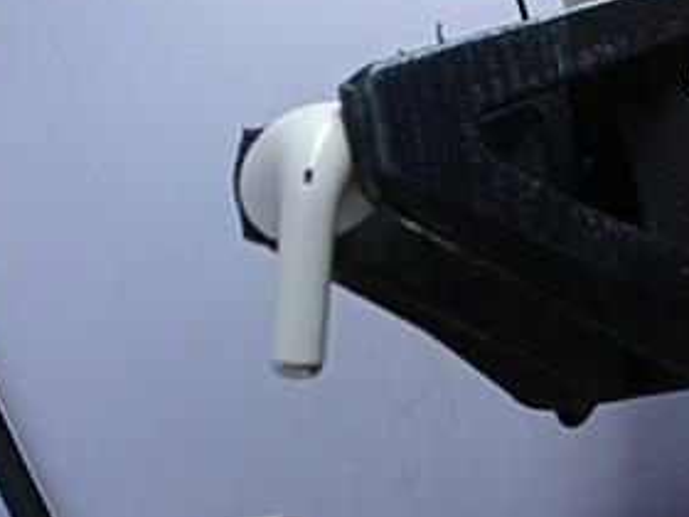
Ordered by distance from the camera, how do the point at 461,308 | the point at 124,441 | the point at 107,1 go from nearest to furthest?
1. the point at 461,308
2. the point at 107,1
3. the point at 124,441

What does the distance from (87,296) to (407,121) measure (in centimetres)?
74.3

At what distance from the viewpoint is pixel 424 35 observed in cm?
66.9

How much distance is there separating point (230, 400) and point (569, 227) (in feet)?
2.235

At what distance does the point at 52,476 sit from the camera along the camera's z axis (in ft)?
2.718

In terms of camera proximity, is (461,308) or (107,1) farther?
(107,1)

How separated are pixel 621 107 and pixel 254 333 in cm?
63.0

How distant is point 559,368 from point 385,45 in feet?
1.904

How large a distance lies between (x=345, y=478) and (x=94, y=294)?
29.5cm

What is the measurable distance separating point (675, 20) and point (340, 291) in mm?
602

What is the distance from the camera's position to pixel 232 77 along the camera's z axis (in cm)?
71.9

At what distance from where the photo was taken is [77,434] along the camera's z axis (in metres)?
0.811

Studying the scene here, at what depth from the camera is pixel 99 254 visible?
2.551ft

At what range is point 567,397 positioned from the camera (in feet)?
0.458

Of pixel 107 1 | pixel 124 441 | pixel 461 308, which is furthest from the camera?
pixel 124 441

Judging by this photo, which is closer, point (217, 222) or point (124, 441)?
point (217, 222)

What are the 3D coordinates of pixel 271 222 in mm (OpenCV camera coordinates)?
(-8, -4, 96)

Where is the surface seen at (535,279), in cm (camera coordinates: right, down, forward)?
(2.3, 0.2, 10.2)

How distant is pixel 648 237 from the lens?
10.5 cm

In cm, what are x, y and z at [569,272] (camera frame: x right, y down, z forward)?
(2.7, 0.1, 10.1)

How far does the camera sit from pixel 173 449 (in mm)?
780

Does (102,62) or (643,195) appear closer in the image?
(643,195)

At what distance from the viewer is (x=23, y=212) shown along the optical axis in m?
0.800
